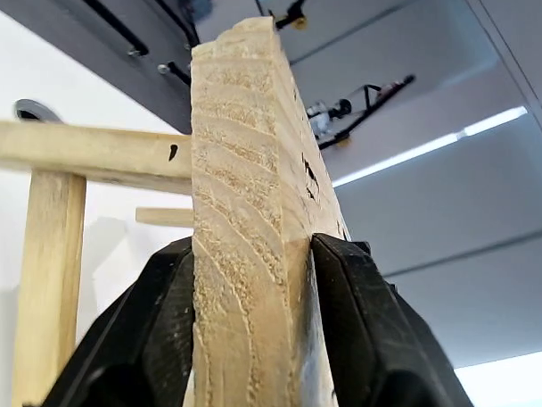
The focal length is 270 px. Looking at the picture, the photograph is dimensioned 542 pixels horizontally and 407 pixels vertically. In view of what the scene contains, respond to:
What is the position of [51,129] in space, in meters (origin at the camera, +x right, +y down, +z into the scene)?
(-0.090, -0.030, 0.113)

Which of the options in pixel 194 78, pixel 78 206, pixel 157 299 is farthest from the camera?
pixel 78 206

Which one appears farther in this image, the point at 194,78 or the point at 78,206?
the point at 78,206

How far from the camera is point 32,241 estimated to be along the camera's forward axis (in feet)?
0.40

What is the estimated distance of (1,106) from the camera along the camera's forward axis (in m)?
0.25

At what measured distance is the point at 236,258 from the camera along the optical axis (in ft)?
0.24

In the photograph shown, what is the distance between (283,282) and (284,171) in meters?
0.04

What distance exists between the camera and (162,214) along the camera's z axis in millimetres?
274

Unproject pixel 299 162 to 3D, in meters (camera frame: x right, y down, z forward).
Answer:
(0.012, -0.016, 0.110)

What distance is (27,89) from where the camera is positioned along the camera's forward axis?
28.7cm

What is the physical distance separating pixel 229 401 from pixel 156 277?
35 millimetres

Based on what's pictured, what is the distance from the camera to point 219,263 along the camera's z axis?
0.240 feet

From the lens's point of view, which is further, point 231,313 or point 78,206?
point 78,206

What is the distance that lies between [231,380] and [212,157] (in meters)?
0.06

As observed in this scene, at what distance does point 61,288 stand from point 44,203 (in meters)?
0.04

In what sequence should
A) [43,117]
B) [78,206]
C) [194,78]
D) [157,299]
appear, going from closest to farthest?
[157,299], [194,78], [78,206], [43,117]

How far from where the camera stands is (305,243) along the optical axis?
0.312ft

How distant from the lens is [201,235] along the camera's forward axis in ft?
0.25

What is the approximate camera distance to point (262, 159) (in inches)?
3.21

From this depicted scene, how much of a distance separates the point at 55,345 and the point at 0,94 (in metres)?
0.28

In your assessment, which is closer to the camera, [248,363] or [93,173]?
[248,363]

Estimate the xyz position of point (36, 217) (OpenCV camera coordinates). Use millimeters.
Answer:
(-108, 6, 124)

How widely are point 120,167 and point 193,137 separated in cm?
3.8
